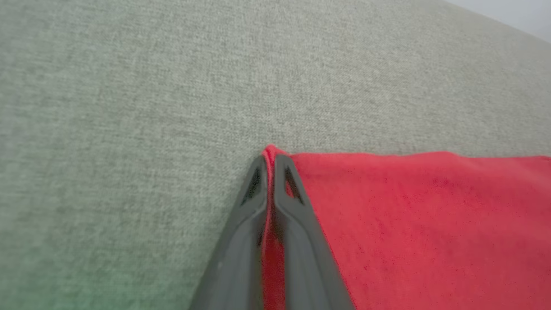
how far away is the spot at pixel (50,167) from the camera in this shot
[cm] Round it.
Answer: ~7cm
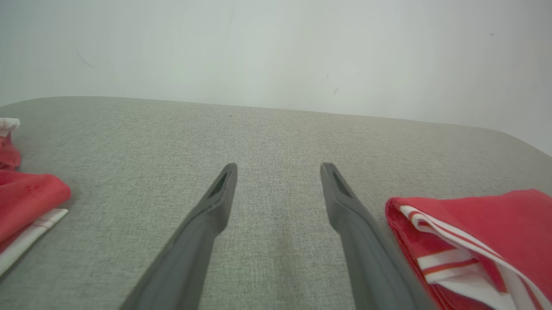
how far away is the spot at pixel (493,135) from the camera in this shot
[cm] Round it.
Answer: ~41cm
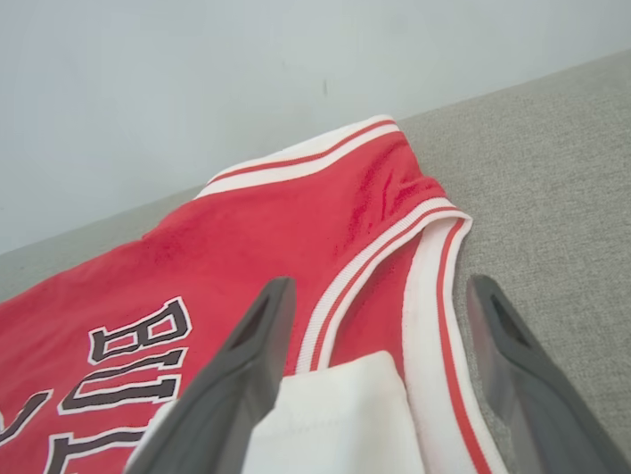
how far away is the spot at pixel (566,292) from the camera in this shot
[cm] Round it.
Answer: ~14cm
